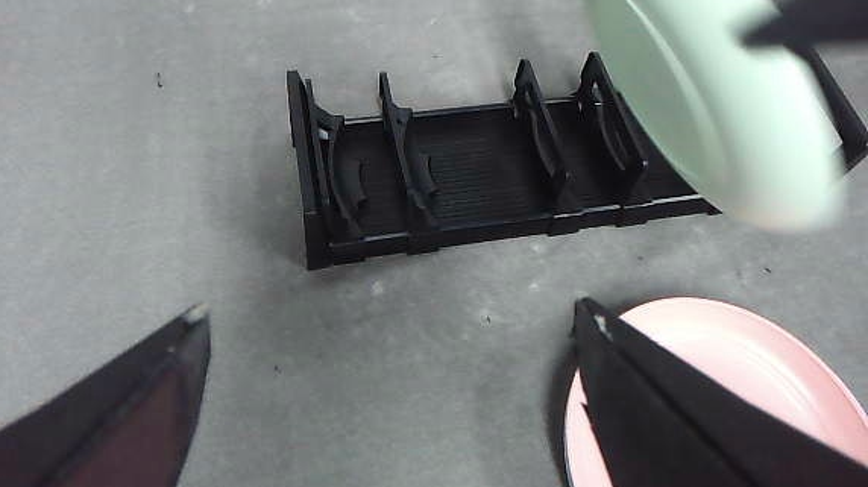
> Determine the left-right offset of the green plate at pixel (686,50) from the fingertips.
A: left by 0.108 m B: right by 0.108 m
B
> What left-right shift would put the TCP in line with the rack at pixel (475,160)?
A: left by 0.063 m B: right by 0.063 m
B
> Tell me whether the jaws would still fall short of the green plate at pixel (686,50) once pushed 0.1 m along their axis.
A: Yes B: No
A
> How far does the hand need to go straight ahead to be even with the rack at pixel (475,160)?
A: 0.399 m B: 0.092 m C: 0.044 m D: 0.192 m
A
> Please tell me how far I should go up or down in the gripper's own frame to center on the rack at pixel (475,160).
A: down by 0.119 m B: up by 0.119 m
A
